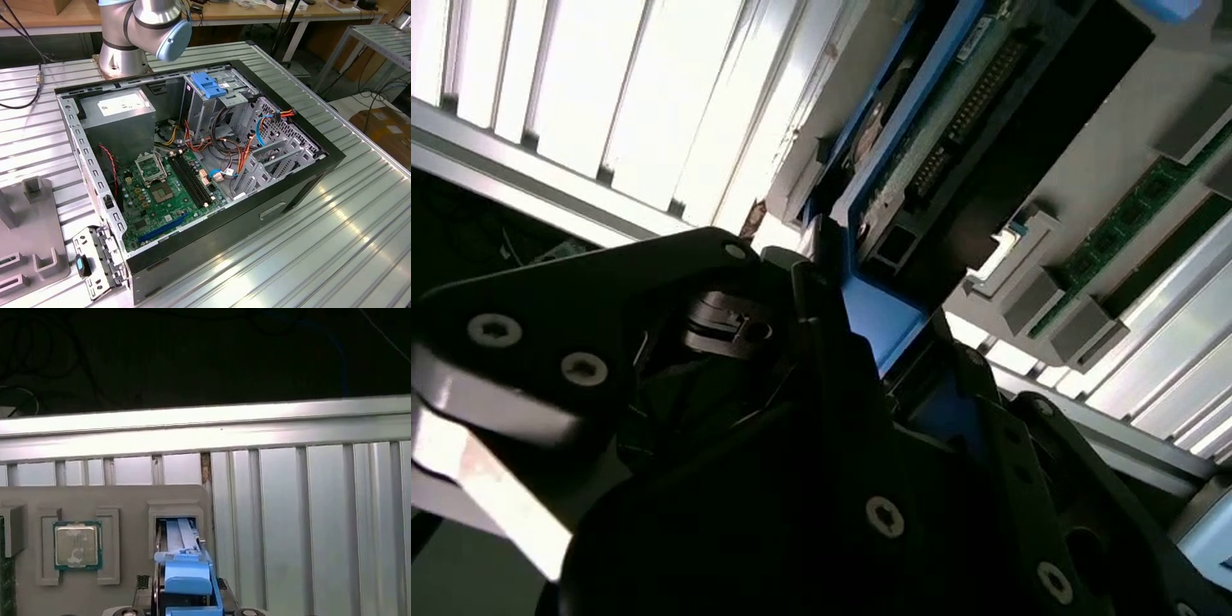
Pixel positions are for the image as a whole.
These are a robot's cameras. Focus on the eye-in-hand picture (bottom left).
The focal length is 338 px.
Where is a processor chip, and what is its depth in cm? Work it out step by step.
Position in the image: (78, 545)
Edges: (77, 522), (78, 569)
Apparent span = √((78 − 77)² + (569 − 522)²) = 47 px
True span ≈ 3.5 cm
Distance = focal length × true span / apparent span = 338 × 3.5 / 47 = 25.2 cm
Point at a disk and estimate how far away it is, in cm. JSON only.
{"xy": [181, 561], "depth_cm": 14.4}
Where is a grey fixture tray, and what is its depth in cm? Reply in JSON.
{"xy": [123, 498], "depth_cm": 26.9}
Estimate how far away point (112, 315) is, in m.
1.106
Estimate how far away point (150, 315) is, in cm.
110.9
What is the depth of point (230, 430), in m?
0.281
